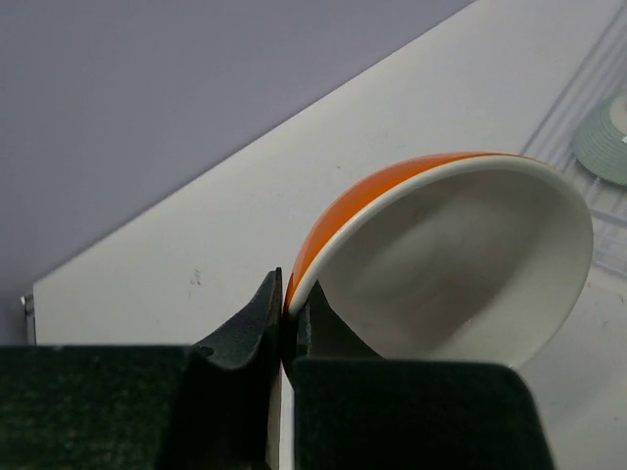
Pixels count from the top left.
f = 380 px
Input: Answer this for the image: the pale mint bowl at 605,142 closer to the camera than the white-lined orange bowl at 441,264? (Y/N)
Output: N
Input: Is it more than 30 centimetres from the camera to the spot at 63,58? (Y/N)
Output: Y
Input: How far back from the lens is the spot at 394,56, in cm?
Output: The distance between the lens and the spot at 394,56 is 62 centimetres.
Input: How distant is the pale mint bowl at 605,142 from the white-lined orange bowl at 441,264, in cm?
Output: Measured point to point, the white-lined orange bowl at 441,264 and the pale mint bowl at 605,142 are 32 centimetres apart.
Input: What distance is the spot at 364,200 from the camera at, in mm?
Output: Measured from the camera, the spot at 364,200 is 107 millimetres away.
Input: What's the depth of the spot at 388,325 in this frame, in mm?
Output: Looking through the camera, the spot at 388,325 is about 175 millimetres away.
